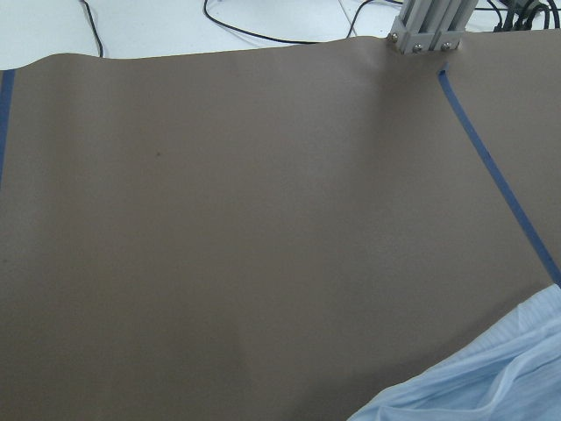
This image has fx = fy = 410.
Prompt: Tell me how far into the scene the surface at (356, 253) sits, measured from the camera. Tell me briefly.
Response: About 30.0 cm.

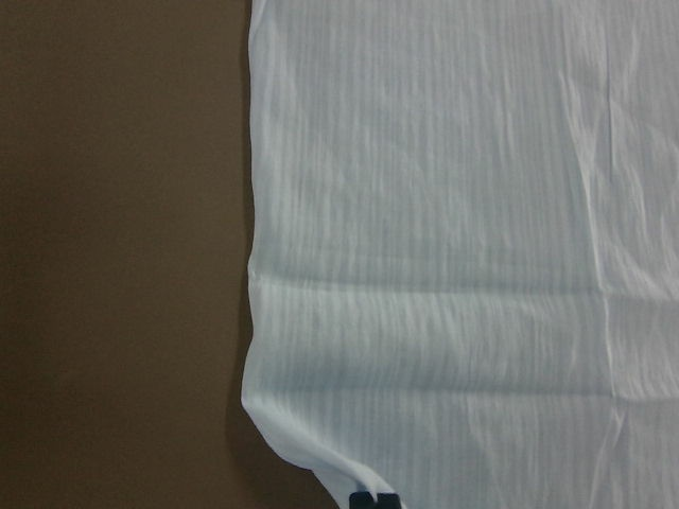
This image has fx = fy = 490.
Prompt: Tell me how far into the scene the surface at (563, 323) sits, measured from the camera. Tell me briefly.
Response: About 20.7 cm.

